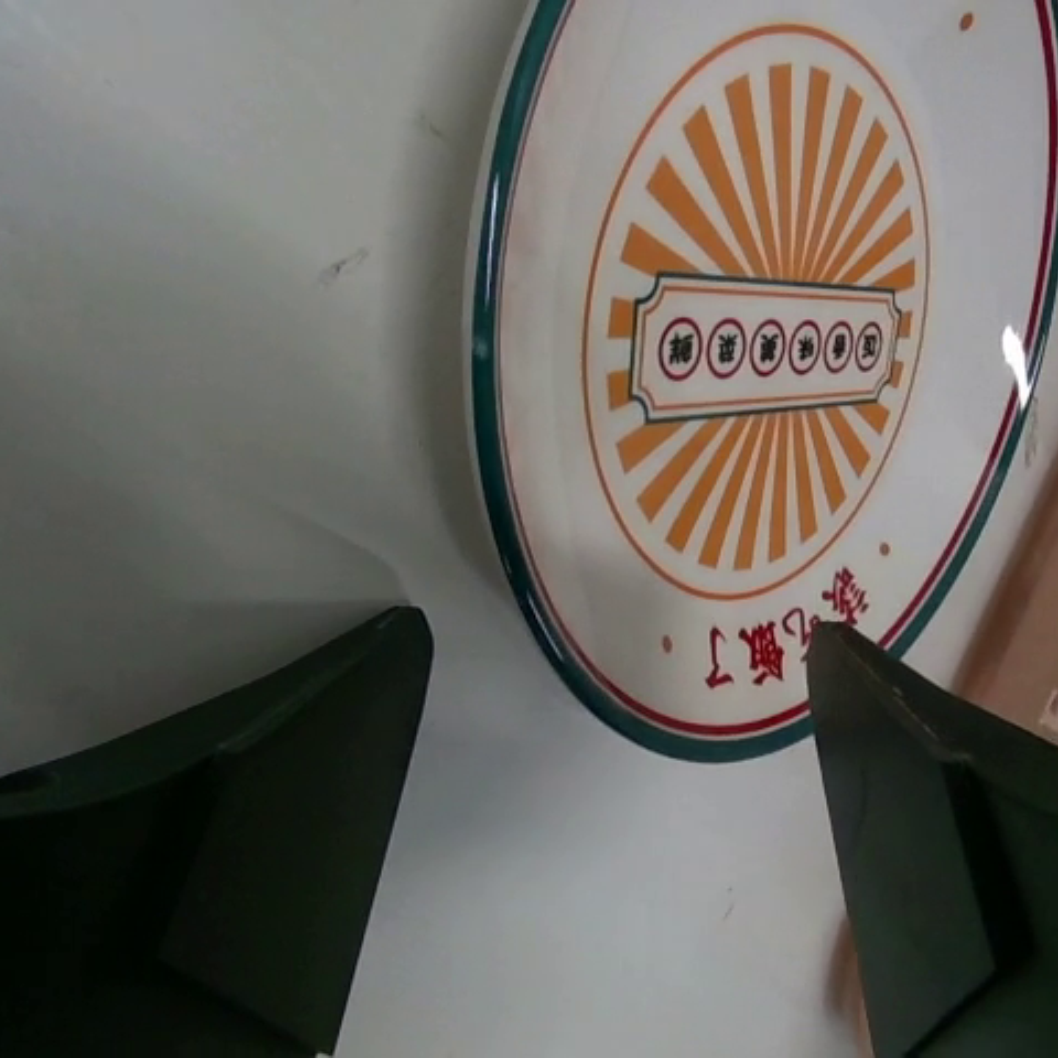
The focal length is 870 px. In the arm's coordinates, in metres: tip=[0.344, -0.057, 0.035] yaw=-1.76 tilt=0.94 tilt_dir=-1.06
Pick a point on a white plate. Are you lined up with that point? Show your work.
White plate: pixel (765, 252)
Spot straight below the gripper: (570, 615)
Gap right in the picture ≈ 0.067 m
Gap up in the picture ≈ 0.062 m
Picture right, in the arm's axes = (cos(yaw), sin(yaw)) = (cos(-1.76), sin(-1.76)) = (-0.188, -0.982)
Picture up, in the arm's axes = (-sin(yaw), cos(yaw)) = (0.982, -0.188)
Move = gap right · picture right + gap up · picture up = 0.067 · (-0.188, -0.982) + 0.062 · (0.982, -0.188) = (0.048, -0.077) m
New position = tip + move = (0.344, -0.057) + (0.048, -0.077) = (0.392, -0.134) m
Length of the move = √(0.048² + (-0.077)²) = 0.091 m
Lined up (within 0.02 m)? 0.091 ≥ 0.02, so no
